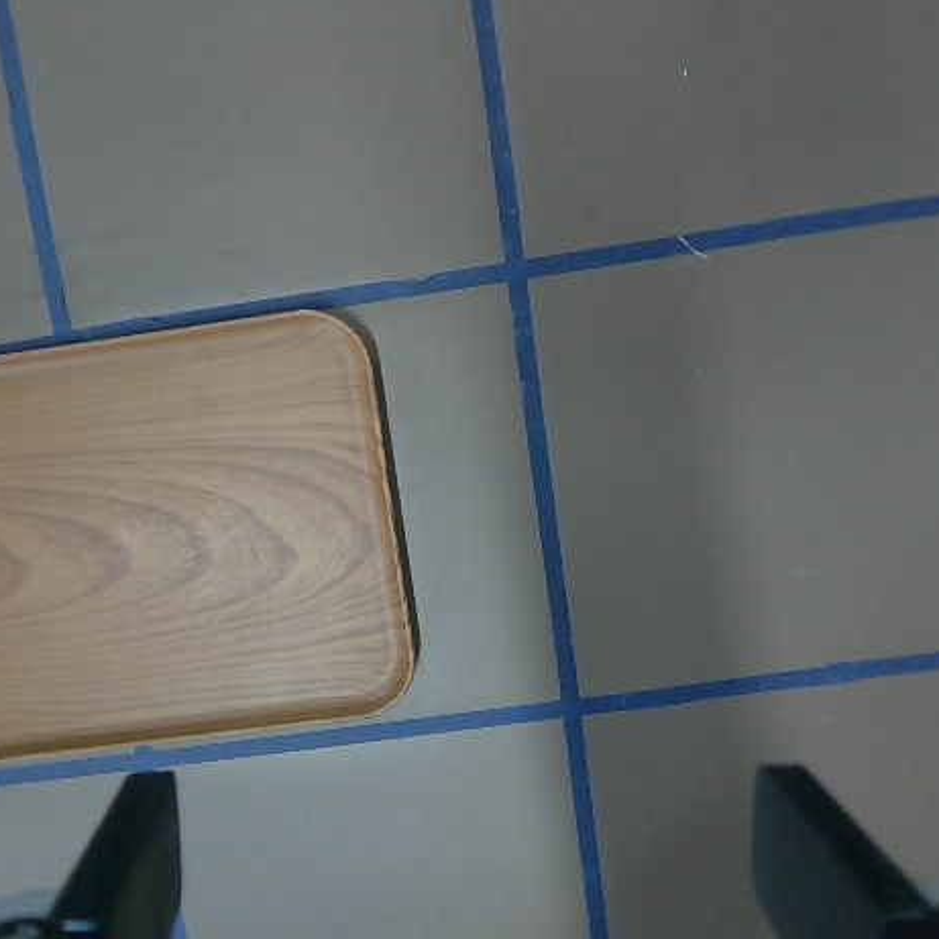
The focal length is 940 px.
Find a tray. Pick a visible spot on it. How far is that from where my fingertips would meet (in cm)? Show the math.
Where the fingertips would meet: at (459, 792), depth ≈ 16.0 cm
Tray: at (125, 540), depth ≈ 52.1 cm
Forward = object depth - fingertip depth = 52.1 - 16.0 = 36.1 cm
Right of the fingertips ≈ -15.6 cm
Down from the fingertips ≈ -1.0 cm
Total distance = √(forward² + right² + down²) = √(36.1² + (-15.6)² + (-1.0)²) = 39.3 cm
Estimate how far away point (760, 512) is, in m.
0.50
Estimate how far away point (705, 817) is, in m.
0.53
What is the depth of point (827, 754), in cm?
52.1
